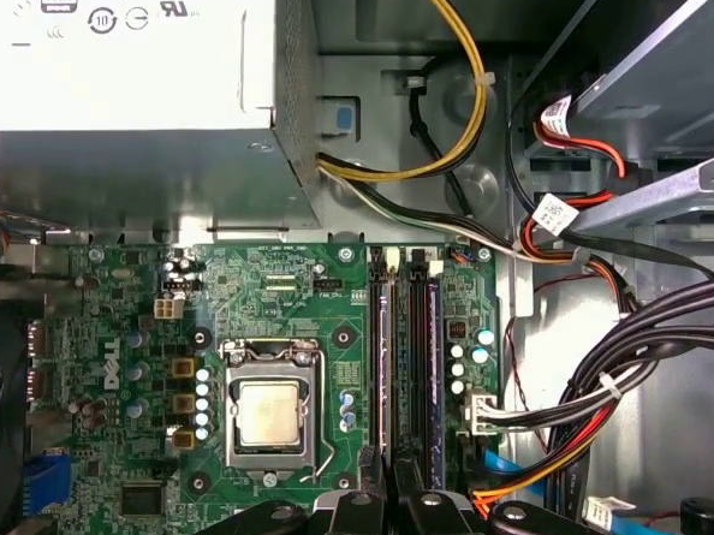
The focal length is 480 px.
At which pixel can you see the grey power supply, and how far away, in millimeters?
[119,95], 112 millimeters

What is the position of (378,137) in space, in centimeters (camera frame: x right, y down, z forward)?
(1.2, -7.2, 26.8)

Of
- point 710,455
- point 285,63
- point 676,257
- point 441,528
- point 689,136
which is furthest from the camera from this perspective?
point 710,455

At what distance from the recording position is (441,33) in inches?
9.81

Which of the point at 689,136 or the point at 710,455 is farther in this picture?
the point at 710,455

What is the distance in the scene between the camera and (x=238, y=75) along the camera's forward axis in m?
0.11

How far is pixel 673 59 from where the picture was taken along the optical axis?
15.6 cm

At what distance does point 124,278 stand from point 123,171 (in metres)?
0.12

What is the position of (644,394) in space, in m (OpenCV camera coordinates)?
(0.162, 0.072, 0.264)

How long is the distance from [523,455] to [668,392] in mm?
92

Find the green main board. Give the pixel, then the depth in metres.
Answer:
(277, 304), 0.250 metres

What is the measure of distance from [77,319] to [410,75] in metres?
0.23

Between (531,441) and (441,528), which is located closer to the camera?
(441,528)

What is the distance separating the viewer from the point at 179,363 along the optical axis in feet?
0.79

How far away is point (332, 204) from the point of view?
0.27 meters

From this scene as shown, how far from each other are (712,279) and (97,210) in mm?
253

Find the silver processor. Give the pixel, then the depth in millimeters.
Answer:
[269,415], 239 millimeters

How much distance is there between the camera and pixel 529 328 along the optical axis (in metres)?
0.26

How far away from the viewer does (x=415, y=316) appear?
0.24m

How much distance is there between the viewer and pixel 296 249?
0.25 m
